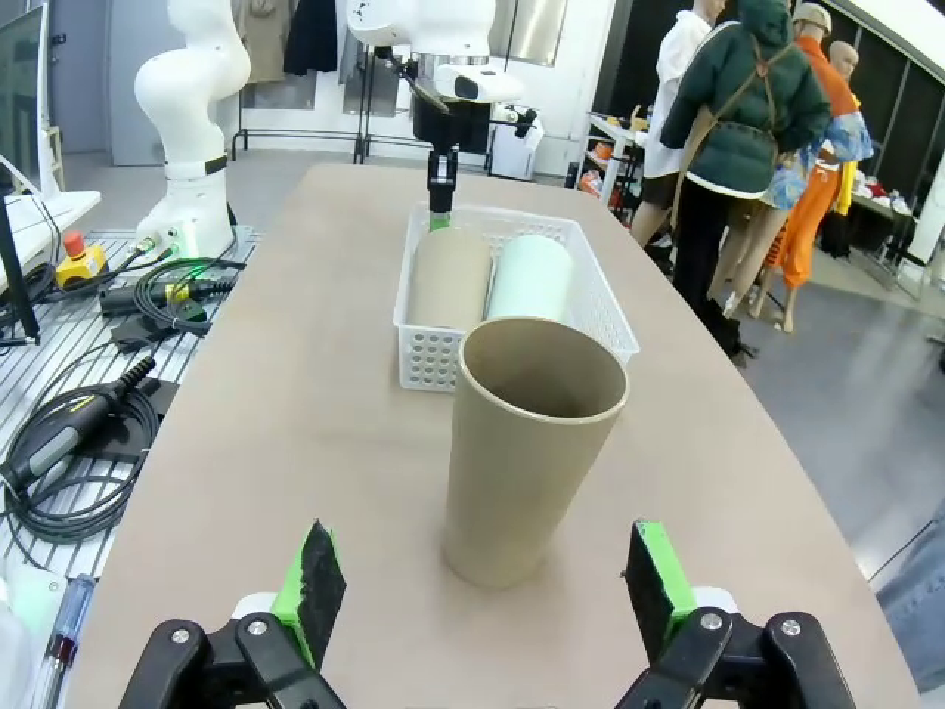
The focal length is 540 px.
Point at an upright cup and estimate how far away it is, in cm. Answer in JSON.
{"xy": [535, 451], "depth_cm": 24.2}
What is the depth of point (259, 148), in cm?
378.9
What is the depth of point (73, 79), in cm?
322.5
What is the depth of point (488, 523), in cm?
28.5
